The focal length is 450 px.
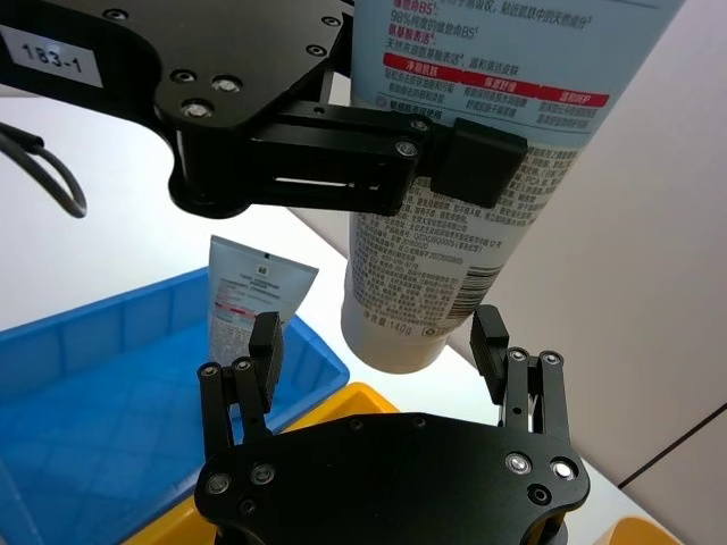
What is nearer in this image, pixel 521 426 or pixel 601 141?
pixel 521 426

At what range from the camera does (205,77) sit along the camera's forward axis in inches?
3.36

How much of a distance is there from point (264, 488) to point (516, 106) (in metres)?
0.104

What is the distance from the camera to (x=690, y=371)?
1.278 ft

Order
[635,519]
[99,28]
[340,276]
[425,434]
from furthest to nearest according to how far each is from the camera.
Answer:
[340,276]
[635,519]
[425,434]
[99,28]

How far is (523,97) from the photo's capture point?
0.096 meters

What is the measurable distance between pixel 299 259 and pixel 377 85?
512mm

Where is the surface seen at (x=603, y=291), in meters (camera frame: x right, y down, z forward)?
(0.228, 0.019, 0.425)

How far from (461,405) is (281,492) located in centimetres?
40.2

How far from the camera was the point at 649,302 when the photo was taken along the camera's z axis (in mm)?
399

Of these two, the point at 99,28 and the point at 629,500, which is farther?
the point at 629,500

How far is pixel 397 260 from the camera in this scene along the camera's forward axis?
137mm

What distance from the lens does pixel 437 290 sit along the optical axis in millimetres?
142

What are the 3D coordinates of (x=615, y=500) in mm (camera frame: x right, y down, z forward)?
(246, 226, 435)

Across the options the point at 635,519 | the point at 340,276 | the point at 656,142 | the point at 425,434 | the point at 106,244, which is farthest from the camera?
the point at 340,276

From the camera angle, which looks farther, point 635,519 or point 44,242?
point 44,242

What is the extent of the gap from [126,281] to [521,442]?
471 millimetres

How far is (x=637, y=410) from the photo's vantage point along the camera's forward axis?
0.427 metres

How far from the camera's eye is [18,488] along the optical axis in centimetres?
30.5

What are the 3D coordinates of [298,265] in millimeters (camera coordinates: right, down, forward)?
(-44, -4, 294)

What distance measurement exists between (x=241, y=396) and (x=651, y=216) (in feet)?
1.265

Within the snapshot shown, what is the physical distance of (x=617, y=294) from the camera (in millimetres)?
416

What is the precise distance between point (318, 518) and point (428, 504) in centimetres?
2.5
